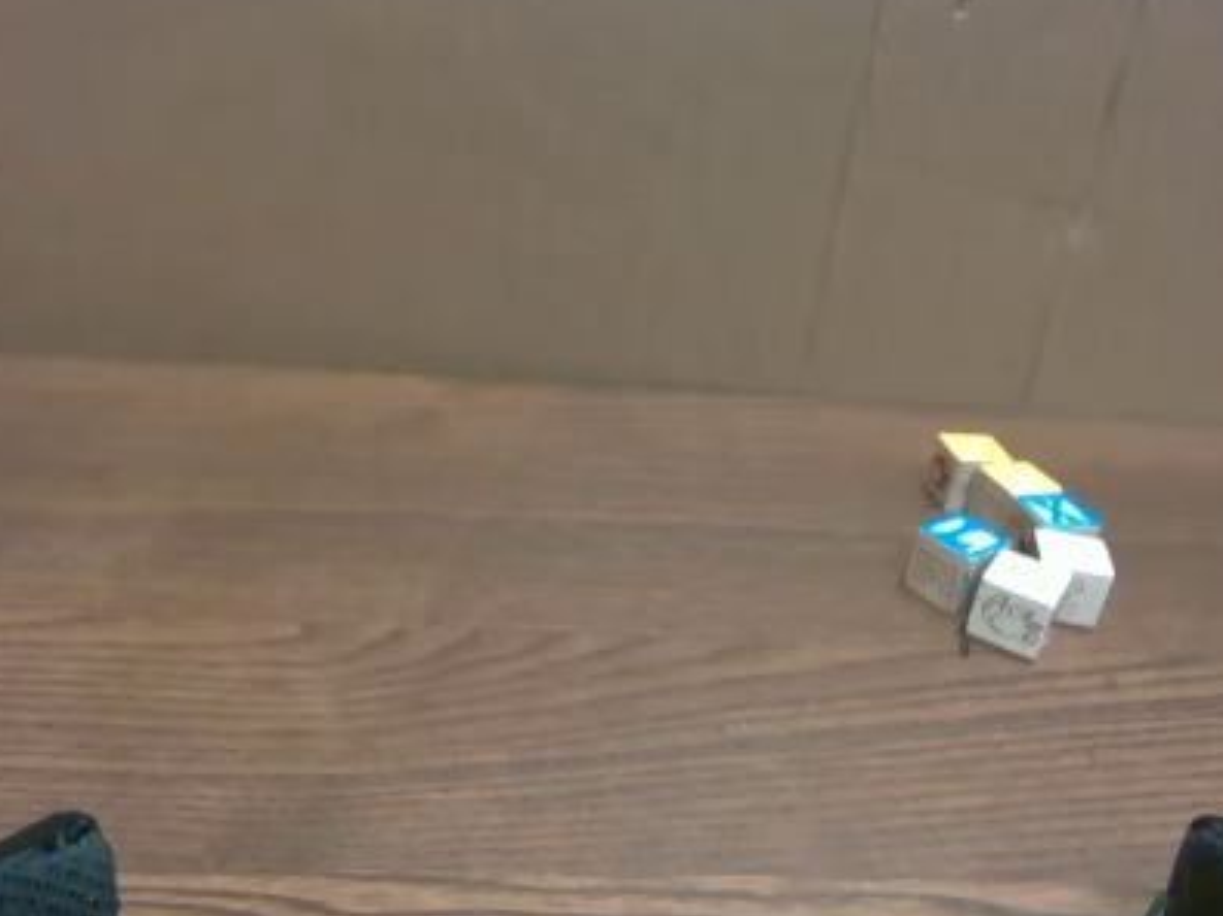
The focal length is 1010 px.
If the camera turned toward the yellow-ringed cube located at (x=970, y=450) and badly overshot, from which edge of the view would the yellow-ringed cube located at (x=970, y=450) leave, right or left?
Answer:
left
In which direction, right or left, would the pale cube located at (x=1026, y=586) travel across the frame if it were brought toward the middle?
Answer:
left
